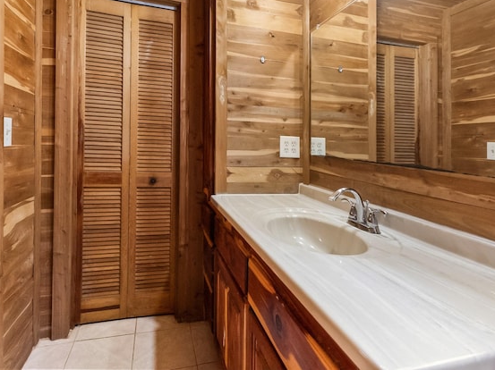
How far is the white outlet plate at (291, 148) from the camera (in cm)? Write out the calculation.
Endpoints: (289, 135), (289, 158)
Real size: about 12.8 cm
Size in pixels = 158 - 135 = 23 px
Focal length: about 290 px
Distance = focal length * real size / size in pixels = 290 * 12.8 / 23 = 161.4 cm
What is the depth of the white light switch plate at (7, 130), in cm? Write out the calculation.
Endpoints: (7, 117), (7, 146)
Real size: about 13.2 cm
Size in pixels = 146 - 117 = 29 px
Distance = focal length * real size / size in pixels = 290 * 13.2 / 29 = 132.0 cm
